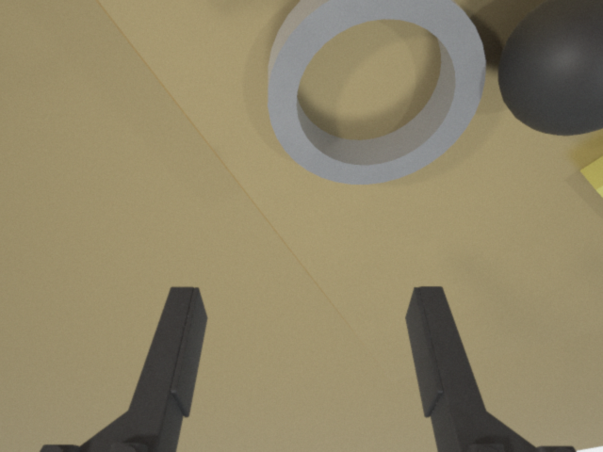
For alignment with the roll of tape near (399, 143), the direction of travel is right.
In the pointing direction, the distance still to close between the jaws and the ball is 4 inches.
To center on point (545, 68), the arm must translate right.
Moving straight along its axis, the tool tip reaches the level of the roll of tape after 5 inches.
